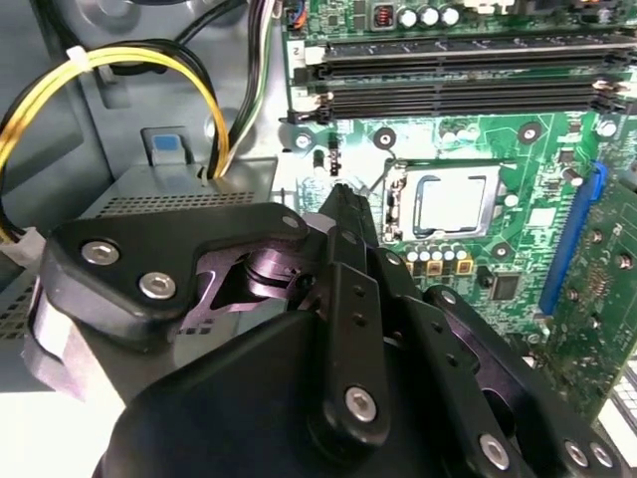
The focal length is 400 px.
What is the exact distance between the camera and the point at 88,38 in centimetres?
19.3

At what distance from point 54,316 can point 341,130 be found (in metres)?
0.165

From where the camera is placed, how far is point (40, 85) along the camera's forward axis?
125 mm

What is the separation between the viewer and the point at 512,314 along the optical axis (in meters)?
0.275

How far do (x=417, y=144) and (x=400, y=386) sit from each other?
155mm

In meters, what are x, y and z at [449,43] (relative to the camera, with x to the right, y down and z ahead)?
(0.057, -0.083, 0.168)

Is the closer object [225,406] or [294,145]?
[225,406]

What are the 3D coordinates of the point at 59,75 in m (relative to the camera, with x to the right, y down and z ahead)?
(-0.083, -0.052, 0.125)

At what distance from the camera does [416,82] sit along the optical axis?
0.624ft

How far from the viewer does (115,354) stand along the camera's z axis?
2.63 inches

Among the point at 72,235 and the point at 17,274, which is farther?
the point at 17,274

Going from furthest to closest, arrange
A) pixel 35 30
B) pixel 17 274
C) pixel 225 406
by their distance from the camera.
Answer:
pixel 35 30, pixel 17 274, pixel 225 406

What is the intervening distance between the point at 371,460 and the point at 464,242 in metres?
0.200

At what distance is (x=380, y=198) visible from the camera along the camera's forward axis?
0.226 meters

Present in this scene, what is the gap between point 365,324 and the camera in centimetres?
8.4

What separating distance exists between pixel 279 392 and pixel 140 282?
0.031 metres

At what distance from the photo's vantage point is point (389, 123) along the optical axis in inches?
8.03

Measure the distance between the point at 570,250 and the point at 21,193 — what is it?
28.5cm

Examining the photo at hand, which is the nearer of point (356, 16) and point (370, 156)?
point (356, 16)

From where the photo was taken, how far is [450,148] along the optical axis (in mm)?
210

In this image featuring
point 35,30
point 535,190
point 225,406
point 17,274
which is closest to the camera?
point 225,406

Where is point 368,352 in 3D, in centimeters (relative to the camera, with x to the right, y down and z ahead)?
(1.0, 2.2, 7.5)

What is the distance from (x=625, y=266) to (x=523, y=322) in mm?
102
